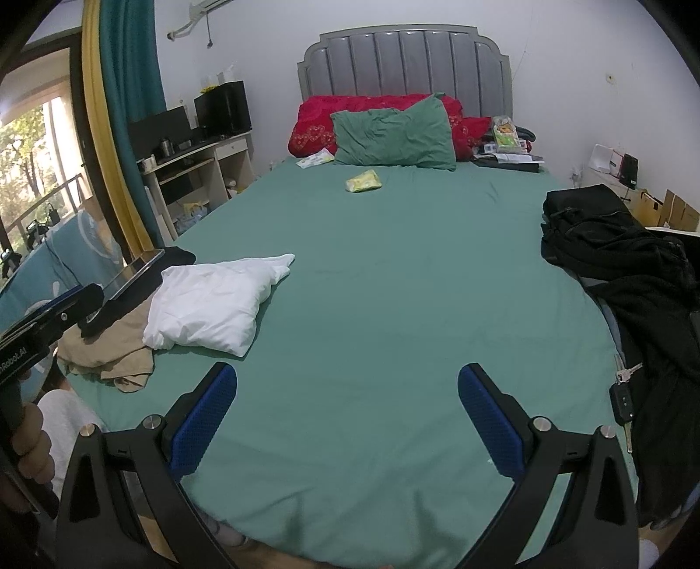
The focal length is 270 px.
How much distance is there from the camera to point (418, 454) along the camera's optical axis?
23.0cm

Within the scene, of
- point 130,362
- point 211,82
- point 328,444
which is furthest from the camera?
point 211,82

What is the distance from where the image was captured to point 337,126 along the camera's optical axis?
123.6 centimetres

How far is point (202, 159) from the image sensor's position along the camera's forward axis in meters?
1.52

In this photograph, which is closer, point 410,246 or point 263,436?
point 263,436

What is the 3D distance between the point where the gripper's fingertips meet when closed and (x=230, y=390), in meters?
0.06

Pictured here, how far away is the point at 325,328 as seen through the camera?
39.1 centimetres

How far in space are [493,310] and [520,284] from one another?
9.7 cm

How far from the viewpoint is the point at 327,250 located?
568mm

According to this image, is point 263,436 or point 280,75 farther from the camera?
point 280,75

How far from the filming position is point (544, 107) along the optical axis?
3.809ft

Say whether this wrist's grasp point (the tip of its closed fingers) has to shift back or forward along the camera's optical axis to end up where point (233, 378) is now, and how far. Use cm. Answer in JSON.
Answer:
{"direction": "back", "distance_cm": 2.7}

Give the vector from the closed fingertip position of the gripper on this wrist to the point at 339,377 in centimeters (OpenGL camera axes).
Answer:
(-1.2, -7.3, -19.2)

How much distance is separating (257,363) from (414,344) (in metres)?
0.22

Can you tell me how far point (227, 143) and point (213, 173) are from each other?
0.24 meters

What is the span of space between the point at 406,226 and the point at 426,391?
0.43 m

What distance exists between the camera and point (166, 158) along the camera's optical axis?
50.01 inches

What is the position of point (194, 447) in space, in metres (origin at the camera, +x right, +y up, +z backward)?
(-0.050, -0.051, -0.065)

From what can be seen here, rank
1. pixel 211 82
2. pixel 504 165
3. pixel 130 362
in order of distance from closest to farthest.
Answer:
pixel 130 362 < pixel 504 165 < pixel 211 82

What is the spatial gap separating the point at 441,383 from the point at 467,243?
0.35m

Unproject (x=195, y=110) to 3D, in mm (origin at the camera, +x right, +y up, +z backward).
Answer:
(-1238, 1449, -1546)

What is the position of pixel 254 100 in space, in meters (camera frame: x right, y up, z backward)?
(-0.723, 1.456, -1.597)

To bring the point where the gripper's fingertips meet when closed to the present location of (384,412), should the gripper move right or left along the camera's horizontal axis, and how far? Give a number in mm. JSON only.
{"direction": "right", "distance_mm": 40}

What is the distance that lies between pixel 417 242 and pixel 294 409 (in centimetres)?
41.3

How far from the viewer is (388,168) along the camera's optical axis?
1071 mm

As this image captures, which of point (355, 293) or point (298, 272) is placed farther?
point (298, 272)

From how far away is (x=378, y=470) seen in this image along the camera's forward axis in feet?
0.73
